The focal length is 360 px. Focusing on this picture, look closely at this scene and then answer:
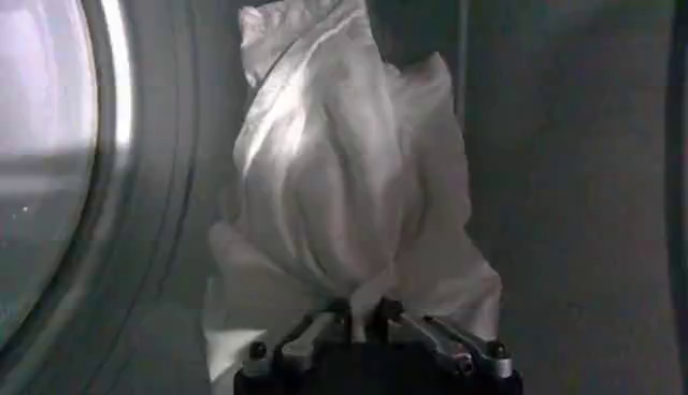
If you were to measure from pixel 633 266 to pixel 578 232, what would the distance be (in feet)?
0.125

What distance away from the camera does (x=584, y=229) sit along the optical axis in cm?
20.5

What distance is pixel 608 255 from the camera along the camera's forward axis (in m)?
0.205

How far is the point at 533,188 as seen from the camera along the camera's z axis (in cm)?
20.4

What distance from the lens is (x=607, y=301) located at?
0.669 feet

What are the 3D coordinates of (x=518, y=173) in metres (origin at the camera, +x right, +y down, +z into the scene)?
(0.100, -0.017, 0.204)

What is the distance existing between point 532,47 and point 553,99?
0.032 metres

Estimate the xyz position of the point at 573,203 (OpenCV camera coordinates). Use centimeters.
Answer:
(13.3, 0.1, 20.5)

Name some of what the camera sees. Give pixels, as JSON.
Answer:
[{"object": "clothes", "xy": [349, 183]}]

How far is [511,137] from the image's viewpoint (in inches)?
8.04

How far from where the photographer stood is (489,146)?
203 mm

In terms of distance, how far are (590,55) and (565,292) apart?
140mm

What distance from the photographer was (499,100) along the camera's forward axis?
0.669 ft

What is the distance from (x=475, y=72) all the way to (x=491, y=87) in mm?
13

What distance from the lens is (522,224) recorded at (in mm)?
204
